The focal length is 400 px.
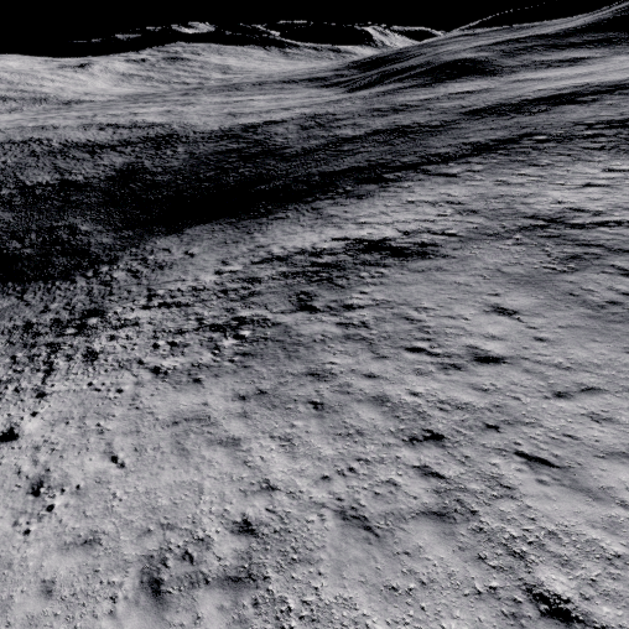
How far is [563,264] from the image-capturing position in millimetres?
15734

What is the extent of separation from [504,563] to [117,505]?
888 cm

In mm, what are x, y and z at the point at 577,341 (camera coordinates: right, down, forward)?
(7777, 812, 11349)

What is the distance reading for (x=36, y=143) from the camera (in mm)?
81116

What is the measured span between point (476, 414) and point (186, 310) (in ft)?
57.4

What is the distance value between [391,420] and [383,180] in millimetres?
29497

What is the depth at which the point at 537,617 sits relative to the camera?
553cm

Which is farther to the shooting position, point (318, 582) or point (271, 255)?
point (271, 255)

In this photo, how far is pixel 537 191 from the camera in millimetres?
24184

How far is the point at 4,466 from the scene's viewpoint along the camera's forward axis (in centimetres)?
1288

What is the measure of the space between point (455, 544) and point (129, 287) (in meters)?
29.7

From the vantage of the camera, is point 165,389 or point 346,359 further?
point 165,389

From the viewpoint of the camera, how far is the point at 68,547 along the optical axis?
8.93 m

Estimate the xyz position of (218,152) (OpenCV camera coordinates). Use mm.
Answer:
(-14131, -23752, 61453)

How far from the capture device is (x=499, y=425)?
30.1ft

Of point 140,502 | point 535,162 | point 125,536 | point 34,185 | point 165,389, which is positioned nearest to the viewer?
point 125,536

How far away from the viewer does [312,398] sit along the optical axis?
39.3 feet

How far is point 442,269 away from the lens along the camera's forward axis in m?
18.2

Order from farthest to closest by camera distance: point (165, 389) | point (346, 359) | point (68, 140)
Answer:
point (68, 140) → point (165, 389) → point (346, 359)

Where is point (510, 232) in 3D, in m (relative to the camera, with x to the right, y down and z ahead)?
(9.90, -4.08, 19.88)

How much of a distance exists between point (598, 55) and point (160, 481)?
353ft

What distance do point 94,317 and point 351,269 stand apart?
1761cm

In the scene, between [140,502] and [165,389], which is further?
[165,389]
